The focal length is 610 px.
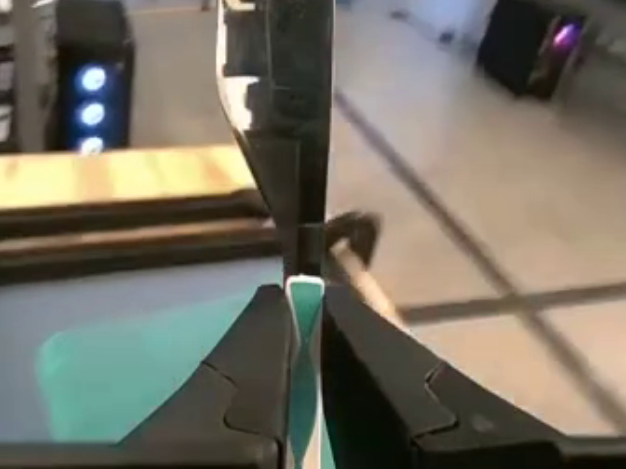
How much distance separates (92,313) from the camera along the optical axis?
428 mm

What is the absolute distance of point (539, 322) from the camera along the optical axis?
1872mm

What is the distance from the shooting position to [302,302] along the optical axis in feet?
0.325

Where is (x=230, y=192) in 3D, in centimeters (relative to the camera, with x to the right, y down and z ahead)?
(-7.7, -3.9, 55.2)

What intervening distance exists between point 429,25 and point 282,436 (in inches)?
175.47

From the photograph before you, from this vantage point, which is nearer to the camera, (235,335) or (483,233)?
(235,335)

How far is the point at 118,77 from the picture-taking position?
1.767 m

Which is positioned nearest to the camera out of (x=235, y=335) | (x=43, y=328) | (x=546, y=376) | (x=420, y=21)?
(x=235, y=335)

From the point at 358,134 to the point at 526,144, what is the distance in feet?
2.666

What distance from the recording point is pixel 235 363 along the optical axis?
0.075 metres

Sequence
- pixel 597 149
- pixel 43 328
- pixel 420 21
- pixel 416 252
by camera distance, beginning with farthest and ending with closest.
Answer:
pixel 420 21 > pixel 597 149 > pixel 416 252 > pixel 43 328

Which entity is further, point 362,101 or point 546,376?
point 362,101

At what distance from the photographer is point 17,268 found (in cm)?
43.7

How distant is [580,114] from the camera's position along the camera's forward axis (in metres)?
3.295

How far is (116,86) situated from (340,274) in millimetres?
1502

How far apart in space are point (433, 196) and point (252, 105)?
2329mm

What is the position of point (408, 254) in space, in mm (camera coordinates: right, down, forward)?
(309, 62, 2034)

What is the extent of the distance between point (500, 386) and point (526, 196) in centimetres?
108.3

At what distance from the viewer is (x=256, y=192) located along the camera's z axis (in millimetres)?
557

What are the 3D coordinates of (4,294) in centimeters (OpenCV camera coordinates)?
(-22.7, 4.5, 42.8)

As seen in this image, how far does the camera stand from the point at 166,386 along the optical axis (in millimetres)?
381

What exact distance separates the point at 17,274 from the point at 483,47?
3.512 m

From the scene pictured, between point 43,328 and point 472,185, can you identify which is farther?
point 472,185
